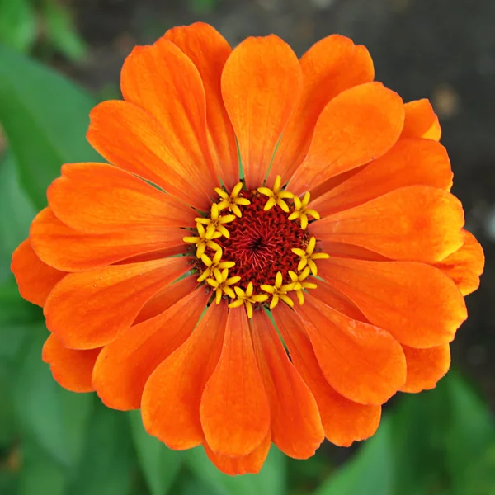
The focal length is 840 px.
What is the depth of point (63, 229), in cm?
11.8
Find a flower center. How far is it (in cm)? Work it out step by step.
Pixel: (256, 247)
Edge pixels: (195, 252), (314, 242)
Apparent span = sqrt((314 - 195)^2 + (252 - 242)^2) = 119 px
Real span: about 1.9 cm
Depth = focal length * real span / apparent span = 840 * 1.9 / 119 = 13.4 cm
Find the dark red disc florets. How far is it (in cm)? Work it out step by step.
Pixel: (262, 243)
Edge pixels: (255, 288), (266, 196)
Apparent span = sqrt((266 - 255)^2 + (288 - 196)^2) = 93 px
Real span: about 1.5 cm
Depth = focal length * real span / apparent span = 840 * 1.5 / 93 = 13.5 cm
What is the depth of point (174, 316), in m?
0.130
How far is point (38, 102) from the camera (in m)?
0.149
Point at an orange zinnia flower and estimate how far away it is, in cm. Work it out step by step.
Pixel: (253, 247)
Edge pixels: (25, 297), (448, 191)
Apparent span = sqrt((448 - 25)^2 + (297 - 191)^2) = 436 px
Real span: about 6.5 cm
Depth = focal length * real span / apparent span = 840 * 6.5 / 436 = 12.5 cm
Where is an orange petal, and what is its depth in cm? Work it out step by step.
Pixel: (210, 73)
Edge pixels: (195, 22), (233, 186)
Apparent span = sqrt((233 - 195)^2 + (186 - 22)^2) = 168 px
Real span: about 2.5 cm
Depth = focal length * real span / apparent span = 840 * 2.5 / 168 = 12.5 cm
